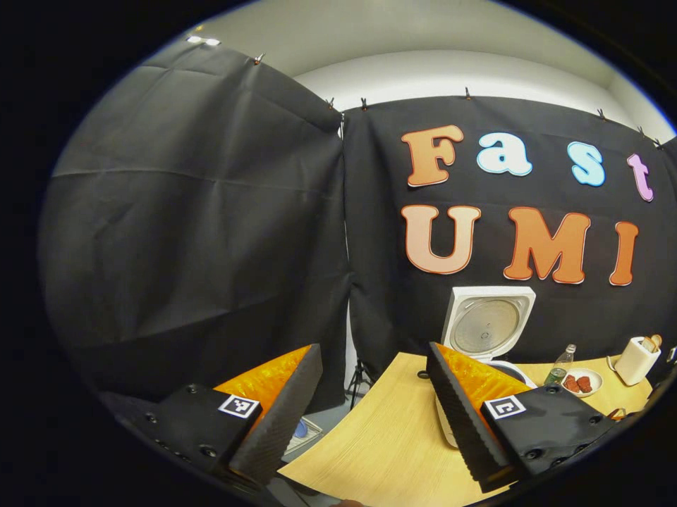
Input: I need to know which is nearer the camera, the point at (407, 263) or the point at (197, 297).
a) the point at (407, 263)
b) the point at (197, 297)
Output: b
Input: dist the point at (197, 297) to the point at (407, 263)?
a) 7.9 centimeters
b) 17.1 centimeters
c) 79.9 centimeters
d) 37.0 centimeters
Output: c
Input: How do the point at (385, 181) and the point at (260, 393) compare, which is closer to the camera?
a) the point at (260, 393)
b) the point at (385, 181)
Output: a
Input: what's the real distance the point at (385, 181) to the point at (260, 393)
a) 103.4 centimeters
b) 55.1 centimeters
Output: a
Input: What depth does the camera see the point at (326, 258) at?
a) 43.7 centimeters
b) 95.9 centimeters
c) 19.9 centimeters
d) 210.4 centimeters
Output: b
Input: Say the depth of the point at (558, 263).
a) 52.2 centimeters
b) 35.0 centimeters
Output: a
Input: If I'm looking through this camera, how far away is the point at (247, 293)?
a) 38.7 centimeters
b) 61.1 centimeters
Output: b
